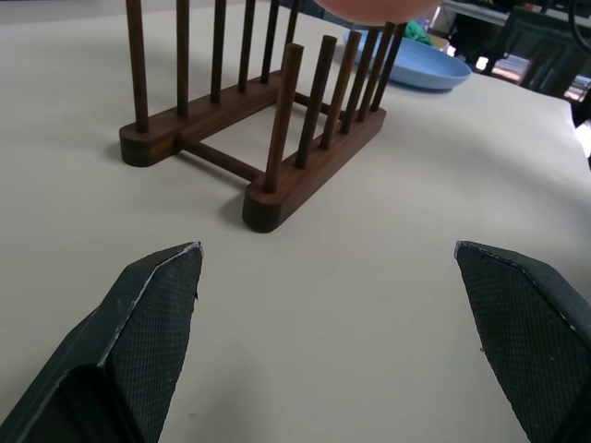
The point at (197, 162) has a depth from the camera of 25cm.
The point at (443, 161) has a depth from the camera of 34cm.
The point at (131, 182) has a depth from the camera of 22cm.
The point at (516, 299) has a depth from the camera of 8cm.
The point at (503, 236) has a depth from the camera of 26cm.
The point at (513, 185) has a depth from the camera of 33cm.
